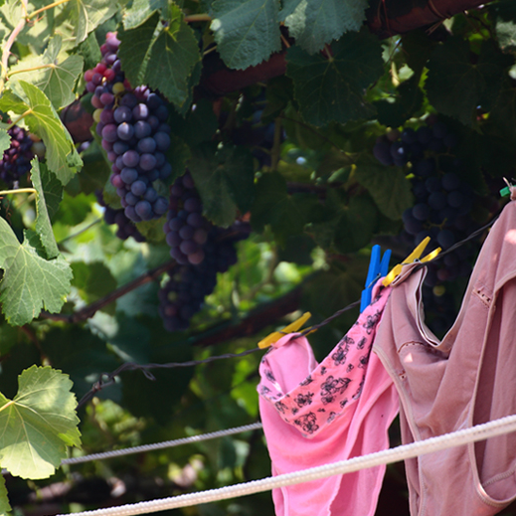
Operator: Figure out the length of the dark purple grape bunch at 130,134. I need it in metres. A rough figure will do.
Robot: About 0.22 meters.
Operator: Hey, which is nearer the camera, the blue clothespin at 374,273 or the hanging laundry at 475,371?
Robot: The hanging laundry.
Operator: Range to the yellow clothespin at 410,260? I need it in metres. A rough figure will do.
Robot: About 1.08 meters.
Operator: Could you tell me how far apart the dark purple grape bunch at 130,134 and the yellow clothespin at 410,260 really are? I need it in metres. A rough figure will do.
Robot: About 0.35 meters.
